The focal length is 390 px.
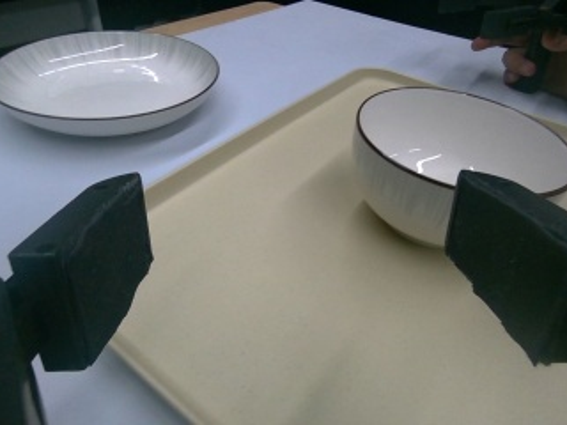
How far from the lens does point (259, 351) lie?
174mm

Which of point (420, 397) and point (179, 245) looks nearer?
point (420, 397)

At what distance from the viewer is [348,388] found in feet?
0.543

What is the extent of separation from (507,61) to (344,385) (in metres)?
0.415

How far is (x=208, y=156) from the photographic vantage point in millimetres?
265

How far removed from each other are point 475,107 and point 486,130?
0.016 metres

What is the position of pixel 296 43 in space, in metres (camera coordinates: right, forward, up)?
(0.017, 0.501, 0.221)

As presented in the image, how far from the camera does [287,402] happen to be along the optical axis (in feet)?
0.521

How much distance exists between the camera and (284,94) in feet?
1.247

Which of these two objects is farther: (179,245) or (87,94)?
(87,94)

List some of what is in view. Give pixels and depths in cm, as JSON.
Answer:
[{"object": "plate", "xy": [103, 80], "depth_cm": 35.5}, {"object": "bowl", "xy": [458, 160], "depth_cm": 25.5}, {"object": "tray", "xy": [280, 293], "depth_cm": 19.9}]

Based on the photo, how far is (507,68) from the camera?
1.407 ft

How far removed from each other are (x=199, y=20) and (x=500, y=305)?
24.74 inches

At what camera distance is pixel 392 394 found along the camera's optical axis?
166mm

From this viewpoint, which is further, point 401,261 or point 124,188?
point 401,261

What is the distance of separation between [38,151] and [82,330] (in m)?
0.256

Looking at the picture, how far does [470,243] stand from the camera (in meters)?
0.093

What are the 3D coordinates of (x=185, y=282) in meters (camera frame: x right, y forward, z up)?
(-0.051, 0.198, -0.036)
